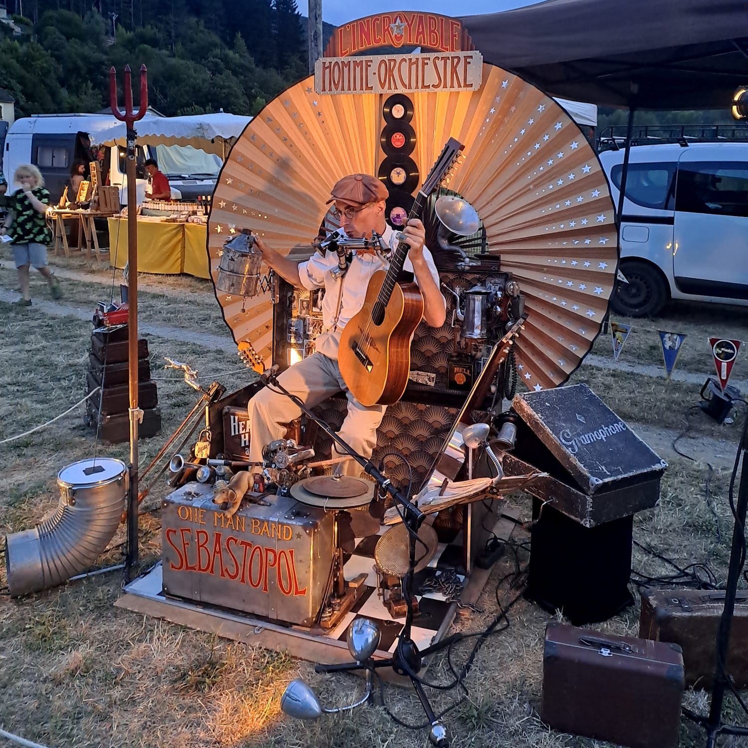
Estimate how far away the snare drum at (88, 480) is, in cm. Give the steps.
Edge pixels: (57, 481), (127, 481)
Actual size ≈ 32.9 cm
Size in the image = 127 - 57 = 70 px
Focal length ≈ 690 px
Distance from the camera = focal length · actual size / size in the image = 690 · 32.9 / 70 = 324.3 cm
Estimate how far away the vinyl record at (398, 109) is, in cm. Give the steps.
Edge pixels: (382, 109), (414, 109)
Actual size ≈ 20.3 cm
Size in the image = 414 - 382 = 32 px
Distance from the camera = focal length · actual size / size in the image = 690 · 20.3 / 32 = 437.7 cm
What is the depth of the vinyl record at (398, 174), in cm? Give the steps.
Edge pixels: (377, 175), (419, 175)
Actual size ≈ 28.0 cm
Size in the image = 419 - 377 = 42 px
Distance from the camera = focal length · actual size / size in the image = 690 · 28.0 / 42 = 460.0 cm
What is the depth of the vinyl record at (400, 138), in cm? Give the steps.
Edge pixels: (380, 138), (416, 138)
Actual size ≈ 23.4 cm
Size in the image = 416 - 380 = 36 px
Distance from the camera = focal length · actual size / size in the image = 690 · 23.4 / 36 = 448.5 cm
